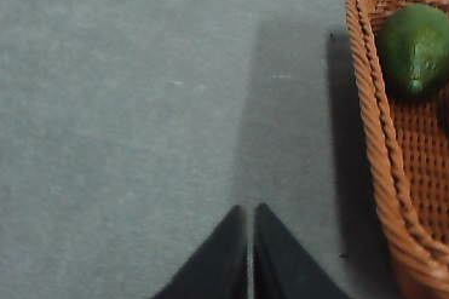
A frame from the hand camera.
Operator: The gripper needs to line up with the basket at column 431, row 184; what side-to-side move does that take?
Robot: 0.103 m to the right
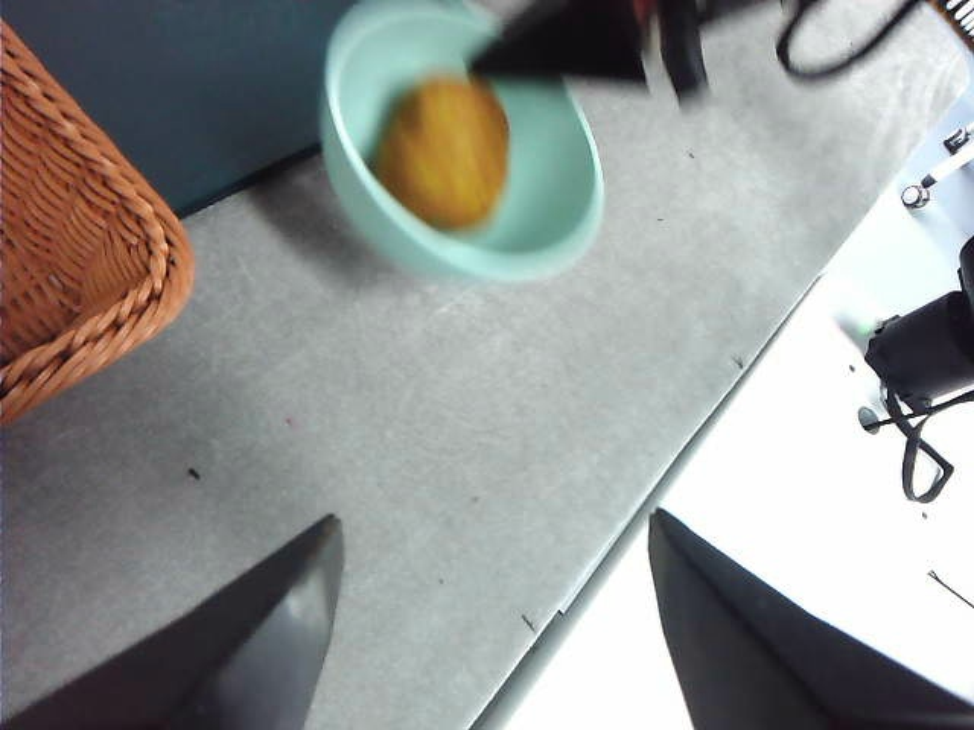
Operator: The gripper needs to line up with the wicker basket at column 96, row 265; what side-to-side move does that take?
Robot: 0.152 m to the left
